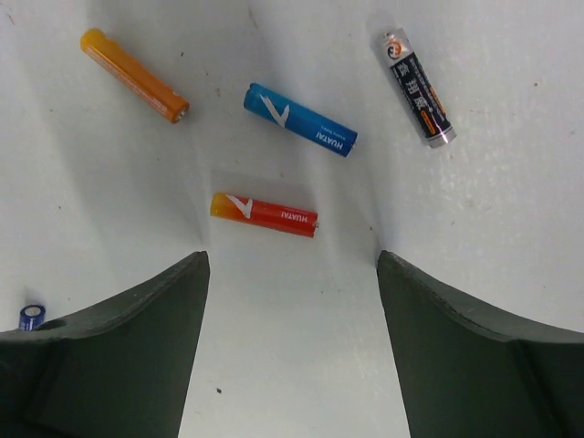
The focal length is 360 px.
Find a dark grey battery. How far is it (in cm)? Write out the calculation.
Pixel: (398, 54)
Edge pixels: (387, 32), (444, 143)
Size in the image = √((444 − 387)² + (143 − 32)²) = 125 px
Physical size ≈ 4.3 cm
Distance from the camera = focal length × physical size / size in the image = 360 × 4.3 / 125 = 12.4 cm
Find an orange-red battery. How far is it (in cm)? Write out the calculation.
Pixel: (240, 209)
Edge pixels: (212, 203), (316, 225)
Size in the image = √((316 − 212)² + (225 − 203)²) = 106 px
Physical size ≈ 4.3 cm
Distance from the camera = focal length × physical size / size in the image = 360 × 4.3 / 106 = 14.6 cm
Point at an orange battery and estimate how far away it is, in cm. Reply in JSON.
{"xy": [106, 52], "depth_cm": 12.9}
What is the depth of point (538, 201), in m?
0.14
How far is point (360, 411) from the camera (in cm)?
17.8
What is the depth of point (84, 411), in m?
0.07
